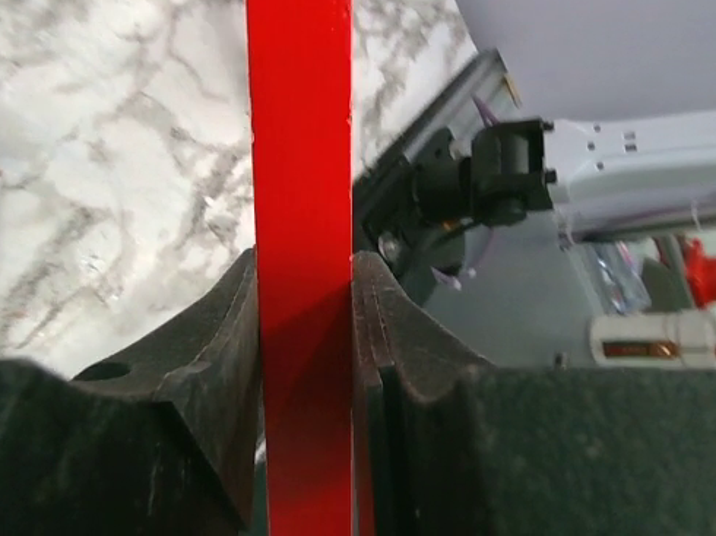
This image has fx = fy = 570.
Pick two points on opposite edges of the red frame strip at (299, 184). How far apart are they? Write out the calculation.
True size ≈ 1.9 cm
Edge pixels: (255, 186), (350, 183)
Size in pixels = √((350 − 255)² + (186 − 183)²) = 95 px
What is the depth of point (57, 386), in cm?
3.9
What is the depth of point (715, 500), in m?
0.029
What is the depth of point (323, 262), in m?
0.116
